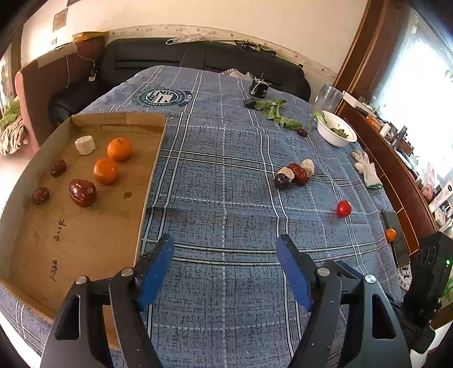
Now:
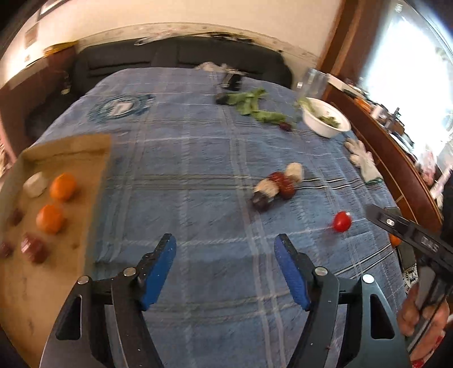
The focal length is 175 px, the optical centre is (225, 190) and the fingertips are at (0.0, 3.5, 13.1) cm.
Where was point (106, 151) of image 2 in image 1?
[161, 127]
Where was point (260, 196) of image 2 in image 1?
[281, 176]
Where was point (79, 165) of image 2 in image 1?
[129, 136]
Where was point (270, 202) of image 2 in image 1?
[289, 182]
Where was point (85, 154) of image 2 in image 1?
[136, 129]
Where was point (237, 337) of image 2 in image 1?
[262, 280]
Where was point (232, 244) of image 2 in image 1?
[260, 208]
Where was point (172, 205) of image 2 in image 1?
[213, 175]
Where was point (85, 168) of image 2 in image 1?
[137, 139]
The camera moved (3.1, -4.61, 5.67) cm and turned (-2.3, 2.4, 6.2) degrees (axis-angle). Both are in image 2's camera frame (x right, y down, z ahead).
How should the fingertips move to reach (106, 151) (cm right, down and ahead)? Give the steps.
Match in image 1: (161, 127)
Lens distortion: too large to triangulate
Estimated depth ≈ 19.8 cm
Right of the camera ≈ -16.5 cm
Down from the camera ≈ -5.4 cm
From the fingertips = (right, down, depth) − fingertips = (-16.5, -5.4, 19.8) − (0.0, 3.5, 13.1) = (-16.5, -8.9, 6.7) cm
Between the fingers? no
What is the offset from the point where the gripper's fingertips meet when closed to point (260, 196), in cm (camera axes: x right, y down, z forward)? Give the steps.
Match in image 1: (281, 176)
Lens distortion: small
Without the rotation = (281, 176) rotated by (2.3, -2.4, -6.2) degrees = (271, 164)
Disparity in y = 164 − 196 = -32 px
Pixels from centre = 164 − 190 = -26 px
Depth = (focal length × move down − pixels from centre × move ahead) ÷ disparity = (175 × (-4.61) − (-26) × 5.67) ÷ (-32) = (-806.75 − (-147.42)) ÷ (-32) = -659.33 ÷ (-32) = 20.6 cm
Right of the camera = (x − centre x) × depth ÷ focal length = (260 − 225) × 20.6 ÷ 175 = 4.1 cm
Down from the camera = (y − centre y) × depth ÷ focal length = (196 − 190) × 20.6 ÷ 175 = 0.7 cm
From the fingertips = (right, down, depth) − fingertips = (4.1, 0.7, 20.6) − (0.0, 3.5, 13.1) = (4.1, -2.8, 7.5) cm
Between the fingers? no
